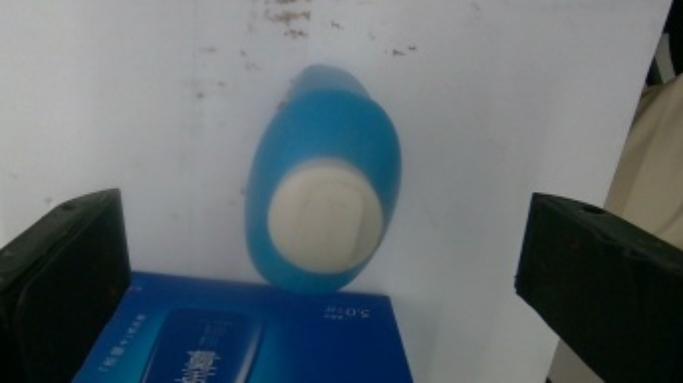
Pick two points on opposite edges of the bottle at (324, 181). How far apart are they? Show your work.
Physical size ≈ 7.1 cm
Edges: (274, 282), (368, 94)
Apparent size = sqrt((368 - 274)^2 + (282 - 94)^2) = 210 px
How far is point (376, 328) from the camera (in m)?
0.30
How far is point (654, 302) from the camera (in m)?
0.07
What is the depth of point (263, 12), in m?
0.29
